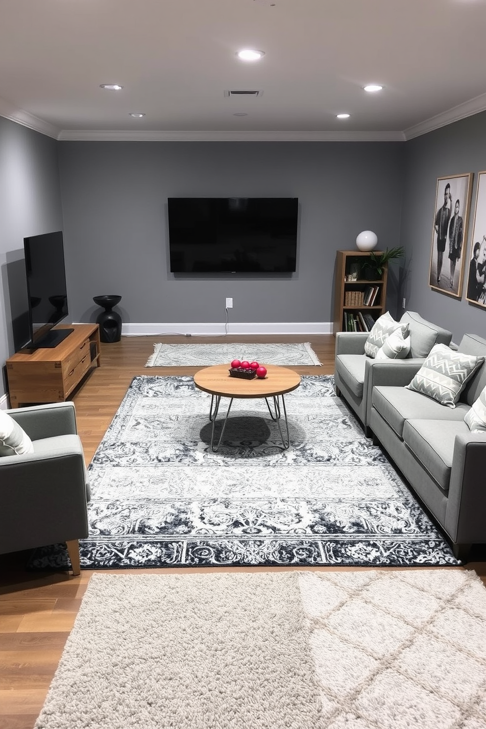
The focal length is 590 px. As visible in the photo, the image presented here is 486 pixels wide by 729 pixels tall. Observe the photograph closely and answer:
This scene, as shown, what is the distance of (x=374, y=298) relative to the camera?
706cm

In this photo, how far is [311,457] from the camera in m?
3.90

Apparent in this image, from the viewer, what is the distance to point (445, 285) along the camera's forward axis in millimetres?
5660

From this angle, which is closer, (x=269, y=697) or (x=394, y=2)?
(x=269, y=697)

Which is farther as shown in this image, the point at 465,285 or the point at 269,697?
the point at 465,285

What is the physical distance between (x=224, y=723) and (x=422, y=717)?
651 millimetres

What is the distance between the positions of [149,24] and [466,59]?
1914 mm

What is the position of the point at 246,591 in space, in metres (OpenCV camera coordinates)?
(0.01, 0.99, 2.56)

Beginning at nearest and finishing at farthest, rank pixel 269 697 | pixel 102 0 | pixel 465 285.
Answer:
pixel 269 697 → pixel 102 0 → pixel 465 285

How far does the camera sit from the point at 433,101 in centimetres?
491

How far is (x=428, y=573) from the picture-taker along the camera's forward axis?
2.69 meters

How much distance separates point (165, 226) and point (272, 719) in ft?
20.1

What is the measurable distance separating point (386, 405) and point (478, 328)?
1.77 meters

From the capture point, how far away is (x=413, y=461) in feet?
10.8

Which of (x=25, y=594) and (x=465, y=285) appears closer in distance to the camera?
(x=25, y=594)

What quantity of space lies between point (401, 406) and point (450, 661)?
1.69 m

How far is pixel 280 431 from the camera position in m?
4.04

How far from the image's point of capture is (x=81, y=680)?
2.07m

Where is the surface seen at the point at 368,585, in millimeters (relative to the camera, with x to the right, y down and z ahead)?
(557, 983, 2602)

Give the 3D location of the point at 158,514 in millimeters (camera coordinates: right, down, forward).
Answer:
(-461, 816, 3191)

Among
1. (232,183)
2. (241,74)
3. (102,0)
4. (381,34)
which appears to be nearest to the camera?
(102,0)

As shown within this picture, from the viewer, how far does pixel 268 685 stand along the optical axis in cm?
204

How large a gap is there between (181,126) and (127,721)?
19.2 feet
